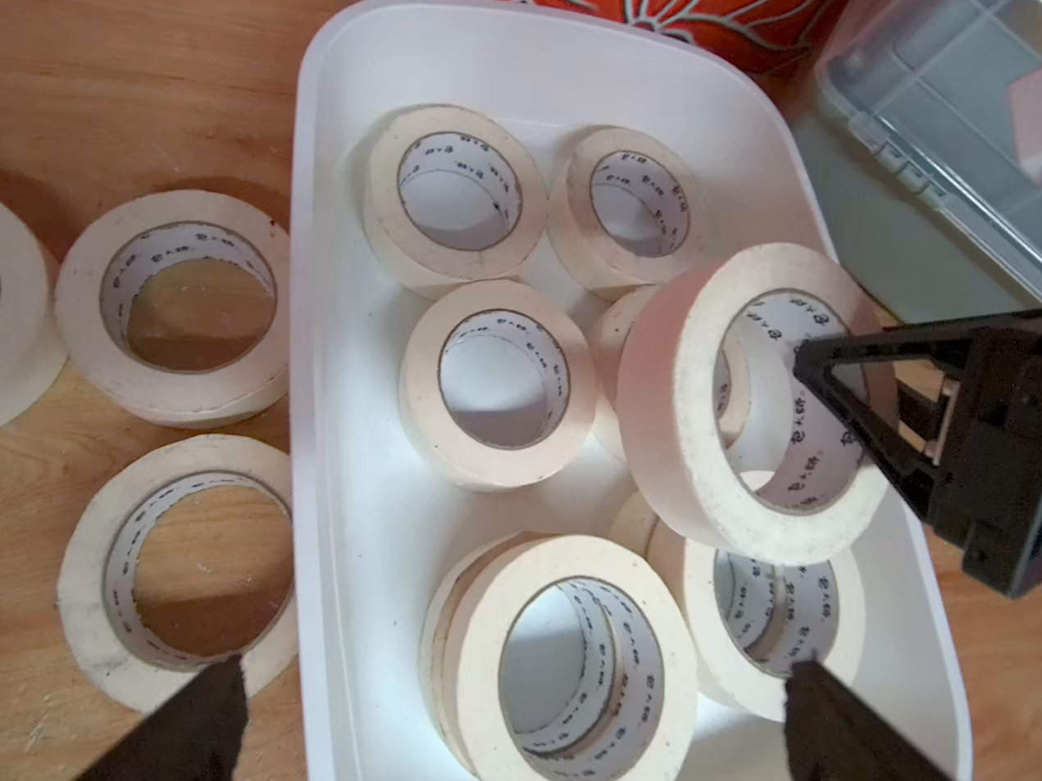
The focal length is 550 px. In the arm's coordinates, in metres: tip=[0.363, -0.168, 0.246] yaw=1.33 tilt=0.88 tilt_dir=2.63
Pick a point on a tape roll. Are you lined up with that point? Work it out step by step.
Tape roll: pixel (167, 228)
Where the gripper would land if lowered straight down: (377, 630)
Error right in the image ≈ -0.127 m
Error up in the image ≈ 0.185 m
Image right, in the arm's axes = (cos(yaw), sin(yaw)) = (cos(1.33), sin(1.33)) = (0.238, 0.971)
Image up, in the arm's axes = (-sin(yaw), cos(yaw)) = (-0.971, 0.238)
Move = error right * image right + error up * image up = -0.127 * (0.238, 0.971) + 0.185 * (-0.971, 0.238) = (-0.210, -0.079) m
New position = tip + move = (0.363, -0.168) + (-0.210, -0.079) = (0.153, -0.247) m
Length of the move = sqrt((-0.210)^2 + (-0.079)^2) = 0.224 m
Lined up (within 0.02 m)? 0.224 >= 0.02, so no
